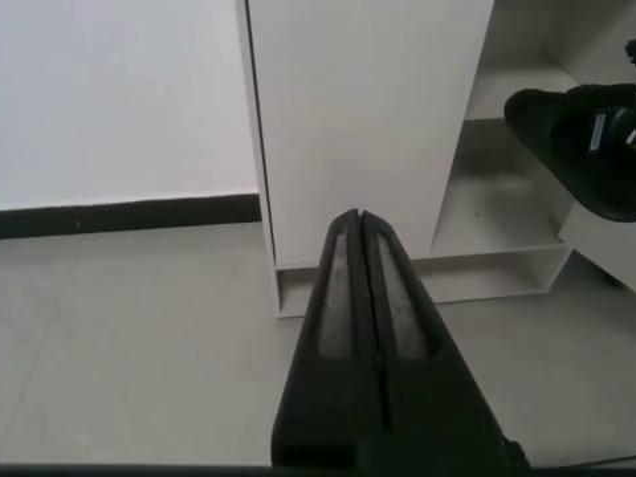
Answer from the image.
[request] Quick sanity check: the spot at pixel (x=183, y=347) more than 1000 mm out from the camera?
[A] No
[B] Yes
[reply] A
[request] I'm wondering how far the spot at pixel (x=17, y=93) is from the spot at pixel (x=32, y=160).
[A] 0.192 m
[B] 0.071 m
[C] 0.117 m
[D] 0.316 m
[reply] C
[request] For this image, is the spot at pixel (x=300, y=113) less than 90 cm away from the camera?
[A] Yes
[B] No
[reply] A
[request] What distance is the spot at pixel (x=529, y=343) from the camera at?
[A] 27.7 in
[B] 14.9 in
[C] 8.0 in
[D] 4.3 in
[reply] A
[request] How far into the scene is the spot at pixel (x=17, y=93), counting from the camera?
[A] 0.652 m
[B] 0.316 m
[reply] A
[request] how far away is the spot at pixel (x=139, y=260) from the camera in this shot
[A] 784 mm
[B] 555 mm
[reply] A
